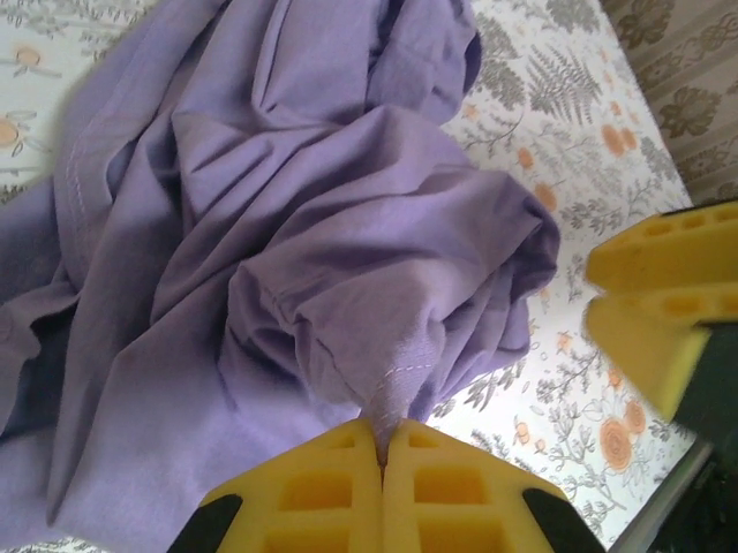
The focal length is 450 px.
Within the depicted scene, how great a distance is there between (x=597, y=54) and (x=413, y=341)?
58.6 centimetres

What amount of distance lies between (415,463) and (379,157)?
5.68 inches

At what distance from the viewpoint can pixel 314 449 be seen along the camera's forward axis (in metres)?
0.077

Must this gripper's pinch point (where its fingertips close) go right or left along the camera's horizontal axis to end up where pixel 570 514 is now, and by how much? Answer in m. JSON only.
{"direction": "right", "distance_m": 0.024}

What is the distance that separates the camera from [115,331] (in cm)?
16.1

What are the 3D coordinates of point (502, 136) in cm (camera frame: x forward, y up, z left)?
(38.8, 12.2, -11.2)

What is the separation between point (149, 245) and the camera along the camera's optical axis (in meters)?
0.177

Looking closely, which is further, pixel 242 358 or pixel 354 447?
pixel 242 358

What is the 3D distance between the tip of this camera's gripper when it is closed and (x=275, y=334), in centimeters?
7.7

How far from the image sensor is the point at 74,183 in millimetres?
180

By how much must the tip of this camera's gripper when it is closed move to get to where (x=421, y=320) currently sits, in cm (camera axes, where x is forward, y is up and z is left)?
(1.7, 2.4, -1.0)

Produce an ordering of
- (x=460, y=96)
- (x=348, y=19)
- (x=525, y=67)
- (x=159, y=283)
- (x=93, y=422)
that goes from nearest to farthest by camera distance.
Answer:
(x=93, y=422), (x=159, y=283), (x=348, y=19), (x=460, y=96), (x=525, y=67)

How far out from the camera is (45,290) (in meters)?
0.167

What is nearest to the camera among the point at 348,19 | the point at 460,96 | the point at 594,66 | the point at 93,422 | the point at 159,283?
the point at 93,422

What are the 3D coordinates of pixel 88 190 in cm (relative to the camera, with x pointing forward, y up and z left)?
(17.7, 3.4, 11.3)

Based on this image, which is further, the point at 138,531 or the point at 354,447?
the point at 138,531

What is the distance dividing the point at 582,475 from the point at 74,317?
1.094 feet

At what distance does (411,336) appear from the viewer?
0.107 m

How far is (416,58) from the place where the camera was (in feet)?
0.728

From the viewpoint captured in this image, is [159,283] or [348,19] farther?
[348,19]

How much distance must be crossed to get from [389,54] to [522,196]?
0.325 ft

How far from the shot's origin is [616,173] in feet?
1.580

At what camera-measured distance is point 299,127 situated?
0.196 metres

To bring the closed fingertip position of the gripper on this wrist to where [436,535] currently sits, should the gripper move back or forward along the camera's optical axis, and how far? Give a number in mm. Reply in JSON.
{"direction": "back", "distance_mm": 35}

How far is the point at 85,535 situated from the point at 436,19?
259 mm

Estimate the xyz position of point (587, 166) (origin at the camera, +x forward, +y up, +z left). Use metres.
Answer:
(0.452, 0.112, -0.217)

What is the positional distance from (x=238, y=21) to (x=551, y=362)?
302mm
